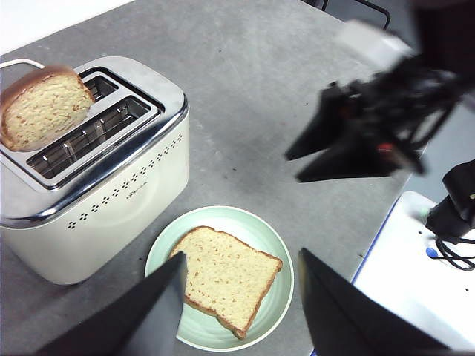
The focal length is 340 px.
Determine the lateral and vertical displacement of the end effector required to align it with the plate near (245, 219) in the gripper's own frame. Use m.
0.002 m right / 0.179 m down.

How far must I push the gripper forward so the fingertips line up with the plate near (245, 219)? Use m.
0.374 m.

